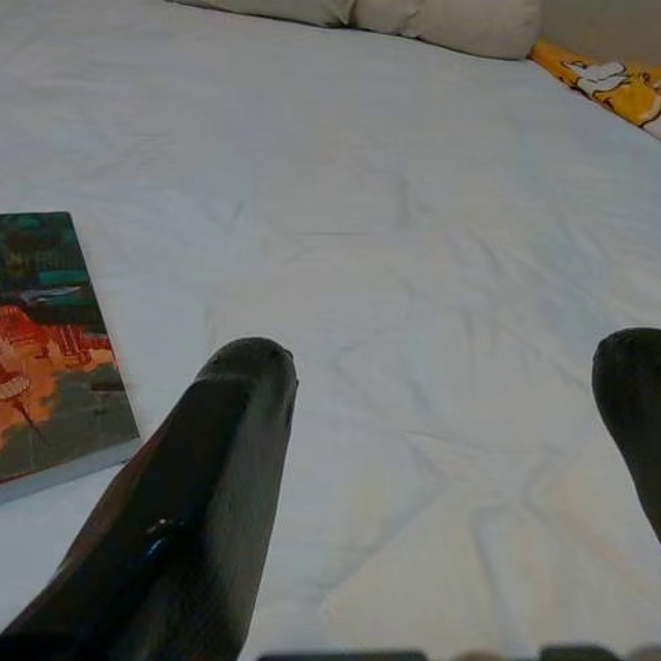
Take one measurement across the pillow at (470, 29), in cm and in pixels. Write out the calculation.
Real span ≈ 31.9 cm
Endpoints: (369, 29), (539, 29)
Span in the image = 539 - 369 = 170 px
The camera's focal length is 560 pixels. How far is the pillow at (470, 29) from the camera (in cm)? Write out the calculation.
Distance = focal length × real span / span in the image = 560 × 31.9 / 170 = 105.1 cm
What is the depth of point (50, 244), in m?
0.336
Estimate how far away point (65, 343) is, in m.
0.274
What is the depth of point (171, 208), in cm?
41.6
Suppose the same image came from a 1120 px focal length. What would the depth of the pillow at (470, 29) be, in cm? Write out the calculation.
Distance = focal length × real span / span in the image = 1120 × 31.9 / 170 = 210.2 cm
